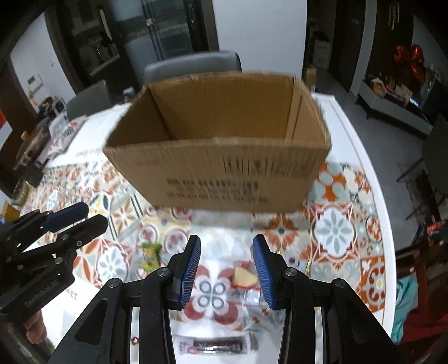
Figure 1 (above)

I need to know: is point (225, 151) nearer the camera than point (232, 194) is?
Yes.

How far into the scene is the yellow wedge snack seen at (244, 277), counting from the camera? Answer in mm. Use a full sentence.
Along the camera's viewing axis, the yellow wedge snack seen at (244, 277) is 207 millimeters out.

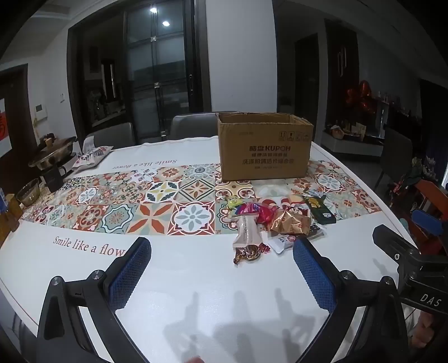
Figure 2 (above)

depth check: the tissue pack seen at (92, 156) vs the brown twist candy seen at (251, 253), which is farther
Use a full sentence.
Between the brown twist candy seen at (251, 253) and the tissue pack seen at (92, 156), the one that lies farther from the camera is the tissue pack.

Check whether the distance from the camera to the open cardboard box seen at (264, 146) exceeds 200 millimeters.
Yes.

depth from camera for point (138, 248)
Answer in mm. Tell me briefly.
The camera is separated from point (138, 248) by 88 millimeters.

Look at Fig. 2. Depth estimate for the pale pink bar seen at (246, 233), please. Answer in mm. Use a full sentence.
From the lens, the pale pink bar seen at (246, 233) is about 273 millimeters away.

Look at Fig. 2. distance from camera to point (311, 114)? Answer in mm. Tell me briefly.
Point (311, 114) sits 2562 millimeters from the camera.

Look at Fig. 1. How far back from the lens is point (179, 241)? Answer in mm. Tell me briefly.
Point (179, 241) has a depth from the camera of 249 millimeters.

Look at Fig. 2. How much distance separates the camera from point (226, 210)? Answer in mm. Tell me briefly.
Point (226, 210) appears at a camera distance of 353 millimeters.

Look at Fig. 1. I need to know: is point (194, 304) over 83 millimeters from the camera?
Yes.

